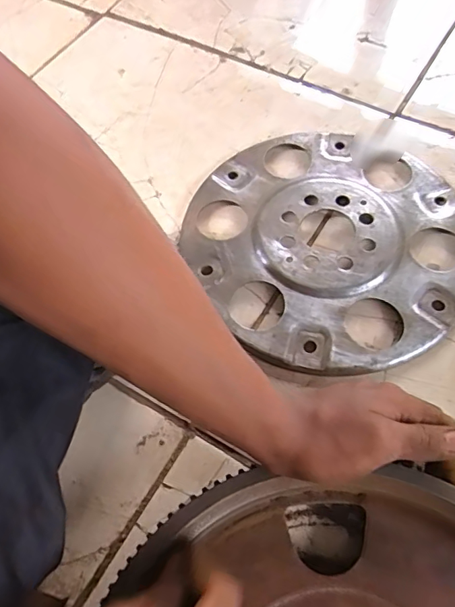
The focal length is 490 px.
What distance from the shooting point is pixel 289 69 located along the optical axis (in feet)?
1.939

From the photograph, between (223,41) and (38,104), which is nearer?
(38,104)

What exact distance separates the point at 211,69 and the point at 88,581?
1.814 ft

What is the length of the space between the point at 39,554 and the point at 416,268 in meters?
0.359

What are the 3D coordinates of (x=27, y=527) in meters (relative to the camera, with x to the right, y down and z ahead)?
(-0.106, 0.119, 0.254)

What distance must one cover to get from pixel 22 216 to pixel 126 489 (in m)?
0.242

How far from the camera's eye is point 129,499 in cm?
35.6

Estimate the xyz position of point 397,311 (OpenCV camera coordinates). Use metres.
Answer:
(0.144, 0.007, 0.411)

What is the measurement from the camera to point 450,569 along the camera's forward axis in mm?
301

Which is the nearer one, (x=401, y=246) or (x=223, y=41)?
(x=401, y=246)

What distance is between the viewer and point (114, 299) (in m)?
0.222

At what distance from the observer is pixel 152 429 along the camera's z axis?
382 mm

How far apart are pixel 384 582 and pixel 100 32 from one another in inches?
26.98

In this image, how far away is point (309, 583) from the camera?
0.987ft

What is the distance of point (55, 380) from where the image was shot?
10.44 inches

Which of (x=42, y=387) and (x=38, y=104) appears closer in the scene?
(x=38, y=104)

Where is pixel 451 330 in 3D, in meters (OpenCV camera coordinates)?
(0.185, 0.023, 0.401)

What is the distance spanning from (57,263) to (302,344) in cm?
24.2

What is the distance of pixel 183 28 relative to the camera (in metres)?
0.637

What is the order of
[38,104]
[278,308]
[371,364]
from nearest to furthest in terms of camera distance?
[38,104]
[371,364]
[278,308]

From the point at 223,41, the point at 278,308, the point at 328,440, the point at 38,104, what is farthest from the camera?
the point at 223,41

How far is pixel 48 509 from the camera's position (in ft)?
0.848

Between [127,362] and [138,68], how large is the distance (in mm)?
481
